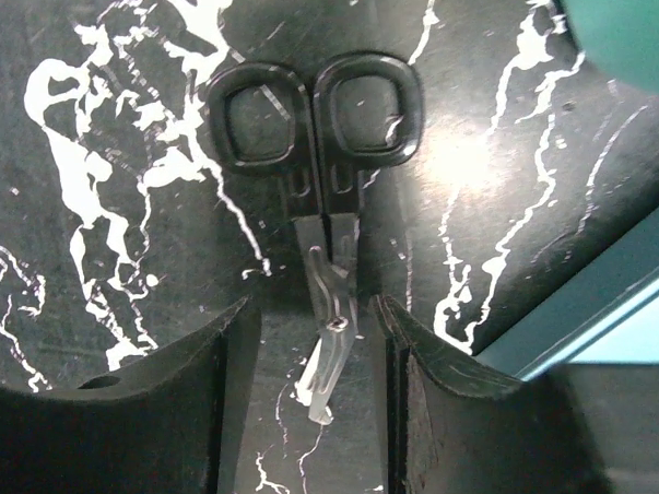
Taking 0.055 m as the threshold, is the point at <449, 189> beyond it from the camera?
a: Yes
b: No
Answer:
a
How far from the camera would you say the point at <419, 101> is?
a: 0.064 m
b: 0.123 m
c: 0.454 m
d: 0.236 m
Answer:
b
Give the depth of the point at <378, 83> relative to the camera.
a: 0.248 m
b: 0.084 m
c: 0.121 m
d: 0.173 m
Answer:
c
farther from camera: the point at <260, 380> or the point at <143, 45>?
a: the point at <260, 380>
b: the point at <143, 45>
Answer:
a
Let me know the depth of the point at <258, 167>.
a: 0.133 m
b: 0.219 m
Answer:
a
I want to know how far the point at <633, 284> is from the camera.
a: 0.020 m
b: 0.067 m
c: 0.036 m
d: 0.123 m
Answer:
d
